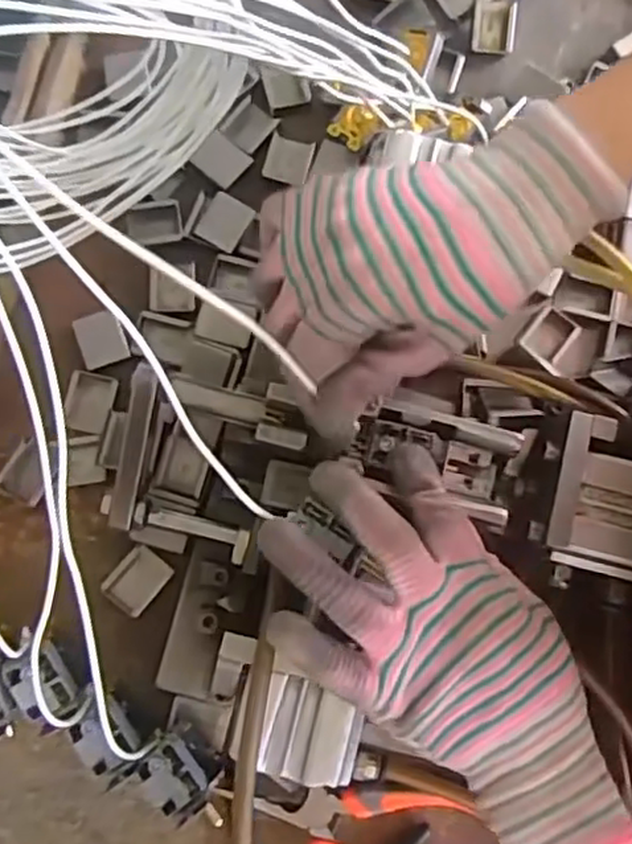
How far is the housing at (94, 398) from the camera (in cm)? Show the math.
Edges: (97, 373), (80, 433)
Physical size ≈ 3.5 cm
Apparent size = √((97 - 80)² + (433 - 373)²) = 62 px
Focal length ≈ 750 px
Distance from the camera = focal length × physical size / apparent size = 750 × 3.5 / 62 = 42.3 cm
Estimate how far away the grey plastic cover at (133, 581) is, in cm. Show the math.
Edges: (158, 555), (115, 606)
Physical size ≈ 3.7 cm
Apparent size = √((158 - 115)² + (606 - 555)²) = 67 px
Distance from the camera = focal length × physical size / apparent size = 750 × 3.7 / 67 = 41.4 cm
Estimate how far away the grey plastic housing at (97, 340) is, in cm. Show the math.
Edges: (92, 313), (110, 365)
Physical size ≈ 3.1 cm
Apparent size = √((110 - 92)² + (365 - 313)²) = 55 px
Distance from the camera = focal length × physical size / apparent size = 750 × 3.1 / 55 = 42.3 cm
